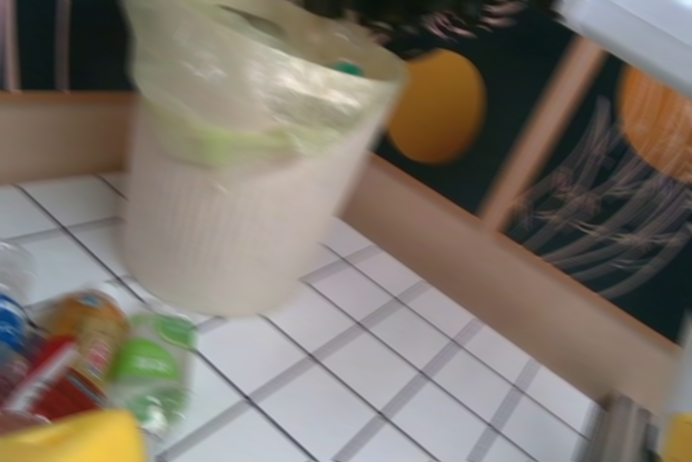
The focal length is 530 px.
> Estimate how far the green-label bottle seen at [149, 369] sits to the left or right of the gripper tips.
left 0.20 m
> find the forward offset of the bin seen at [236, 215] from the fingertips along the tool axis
0.38 m
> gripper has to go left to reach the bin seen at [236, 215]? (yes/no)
yes
